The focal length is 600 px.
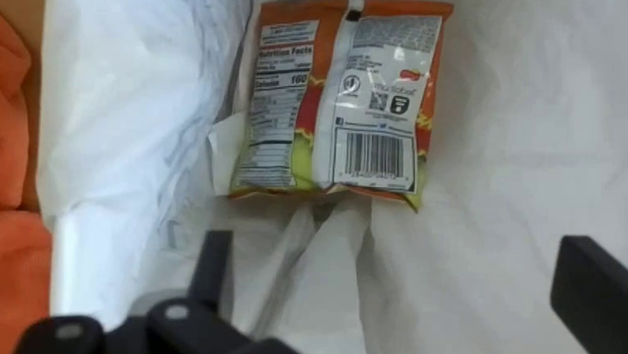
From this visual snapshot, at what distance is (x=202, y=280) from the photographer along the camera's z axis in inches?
5.04

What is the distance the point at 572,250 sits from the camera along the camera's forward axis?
0.15 metres

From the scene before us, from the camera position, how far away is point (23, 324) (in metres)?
0.46

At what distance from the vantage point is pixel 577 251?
15.1 cm

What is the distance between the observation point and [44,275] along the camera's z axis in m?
0.47

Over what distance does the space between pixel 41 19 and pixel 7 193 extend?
5.70 inches

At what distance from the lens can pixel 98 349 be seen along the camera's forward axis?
0.10 meters

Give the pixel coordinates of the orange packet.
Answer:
(342, 99)

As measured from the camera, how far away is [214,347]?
99 millimetres

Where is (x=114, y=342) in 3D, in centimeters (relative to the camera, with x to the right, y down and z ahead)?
(-3.8, 3.1, 11.1)

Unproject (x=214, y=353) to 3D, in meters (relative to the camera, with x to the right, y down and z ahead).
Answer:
(-0.016, 0.029, 0.096)

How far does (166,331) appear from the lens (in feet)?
0.35
